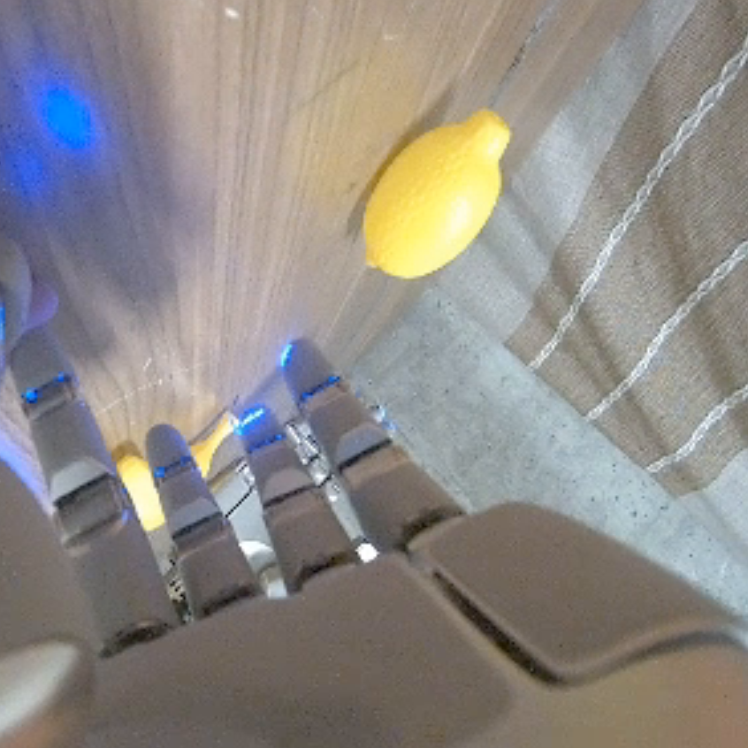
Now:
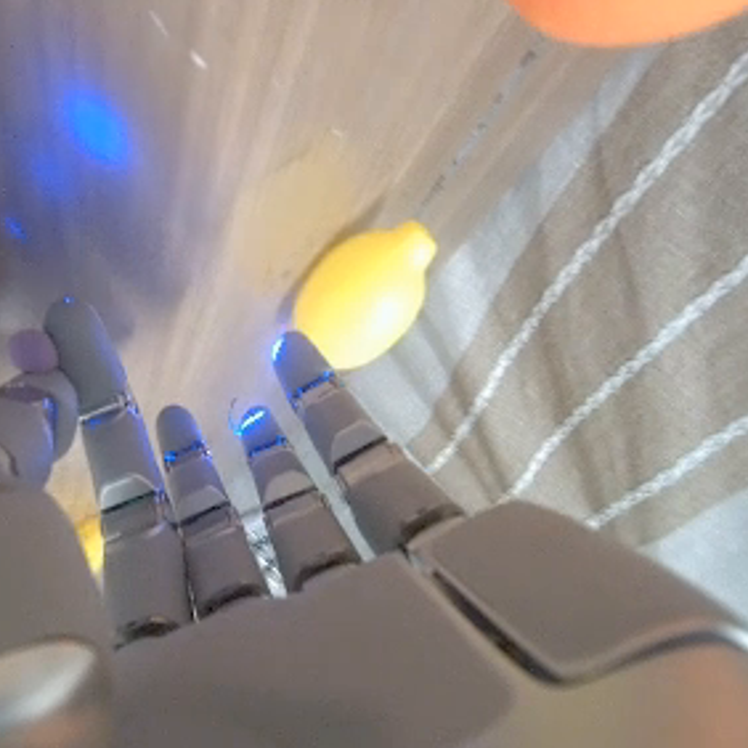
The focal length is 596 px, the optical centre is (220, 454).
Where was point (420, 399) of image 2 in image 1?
[518, 291]
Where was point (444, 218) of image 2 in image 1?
[529, 92]
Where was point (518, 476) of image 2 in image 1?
[633, 364]
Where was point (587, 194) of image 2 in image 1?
[711, 30]
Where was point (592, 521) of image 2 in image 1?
[718, 407]
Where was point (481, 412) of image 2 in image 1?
[587, 298]
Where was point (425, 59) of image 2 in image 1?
out of view
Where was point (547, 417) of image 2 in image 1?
[666, 295]
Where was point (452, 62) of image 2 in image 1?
out of view
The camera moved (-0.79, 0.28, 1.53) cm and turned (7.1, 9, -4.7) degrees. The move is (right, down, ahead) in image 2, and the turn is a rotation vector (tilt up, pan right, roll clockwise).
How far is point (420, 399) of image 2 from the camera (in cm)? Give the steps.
Match in image 1: (518, 291)
Lens distortion: small, but non-square pixels can throw off triangulation
Depth ≈ 84.9 cm
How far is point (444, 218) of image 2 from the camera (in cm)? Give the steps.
Match in image 1: (529, 92)
Lens distortion: small, but non-square pixels can throw off triangulation
Depth ≈ 45.6 cm
